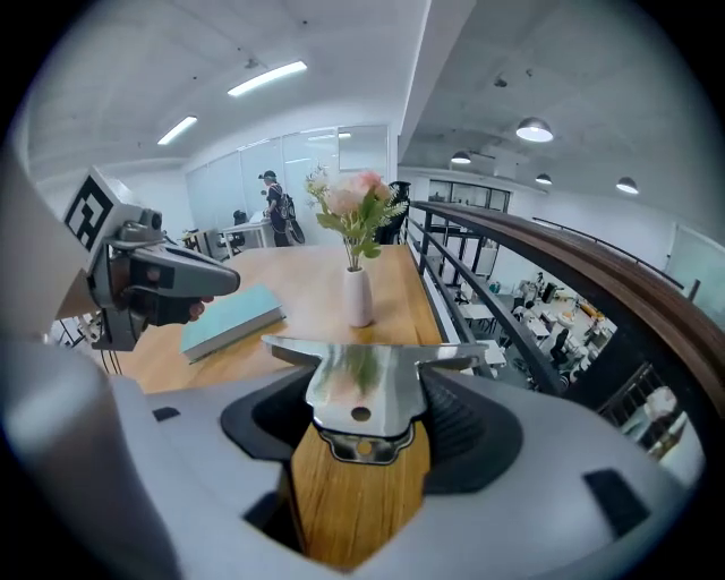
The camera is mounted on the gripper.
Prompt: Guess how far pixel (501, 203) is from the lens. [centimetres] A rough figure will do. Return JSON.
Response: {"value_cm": 469}

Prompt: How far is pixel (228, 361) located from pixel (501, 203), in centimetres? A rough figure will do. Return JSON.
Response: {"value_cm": 730}

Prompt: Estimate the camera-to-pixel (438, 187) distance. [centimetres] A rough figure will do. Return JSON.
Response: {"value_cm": 499}

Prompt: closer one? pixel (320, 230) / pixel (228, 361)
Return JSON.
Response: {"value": "pixel (228, 361)"}

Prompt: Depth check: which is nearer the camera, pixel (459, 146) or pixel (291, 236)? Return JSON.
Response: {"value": "pixel (291, 236)"}

